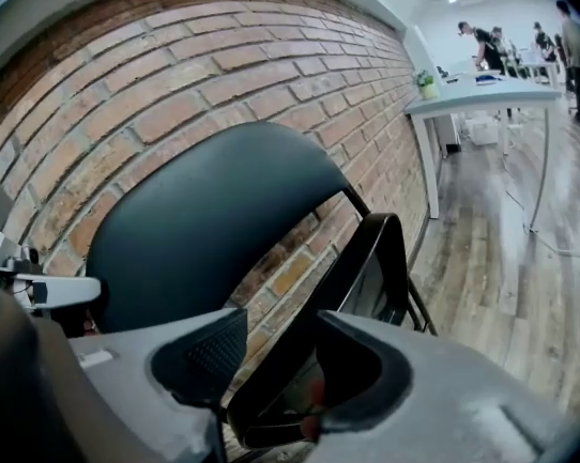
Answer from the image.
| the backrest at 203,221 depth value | 170 mm |
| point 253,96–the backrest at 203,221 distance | 251 mm |
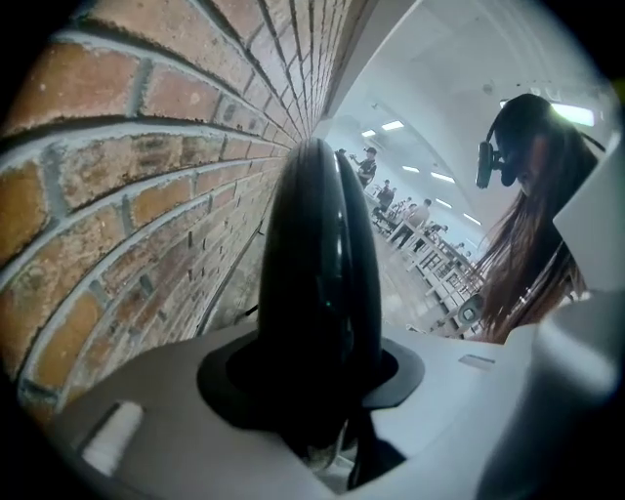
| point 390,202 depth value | 3908 mm |
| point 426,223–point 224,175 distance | 4440 mm |
